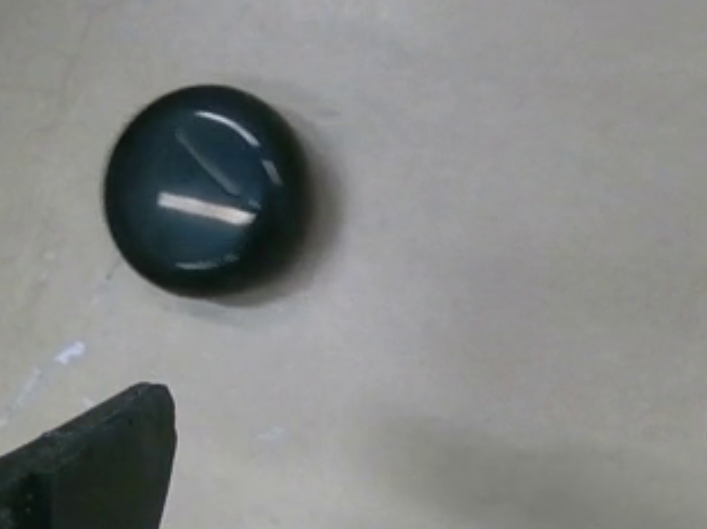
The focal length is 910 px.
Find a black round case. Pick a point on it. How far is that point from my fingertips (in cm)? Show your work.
Where the fingertips would meet: pixel (441, 404), depth ≈ 15.0 cm
Black round case: pixel (206, 189), depth ≈ 19.9 cm
Ahead = object depth - fingertip depth = 19.9 - 15.0 = 4.9 cm
Right of the fingertips ≈ -5.2 cm
Down from the fingertips ≈ -4.2 cm
Distance = sqrt(ahead^2 + right^2 + down^2) = sqrt(4.9^2 + (-5.2)^2 + (-4.2)^2) = 8.3 cm
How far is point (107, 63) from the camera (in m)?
0.23
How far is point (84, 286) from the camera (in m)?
0.23
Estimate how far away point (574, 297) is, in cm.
20.6
